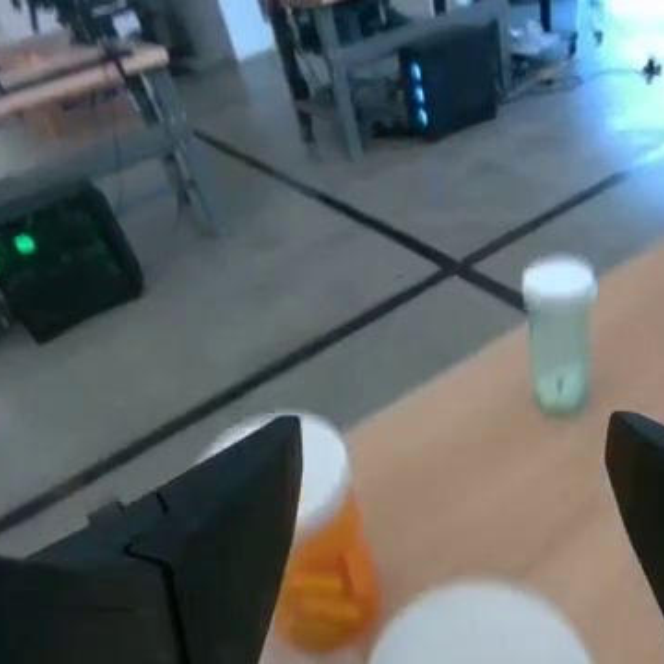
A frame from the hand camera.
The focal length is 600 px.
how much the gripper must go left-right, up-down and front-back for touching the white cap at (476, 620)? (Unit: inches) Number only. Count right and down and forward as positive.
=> 0.2, 1.4, -0.3
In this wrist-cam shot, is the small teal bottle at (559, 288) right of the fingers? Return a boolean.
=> True
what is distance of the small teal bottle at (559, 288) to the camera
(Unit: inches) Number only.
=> 8.6
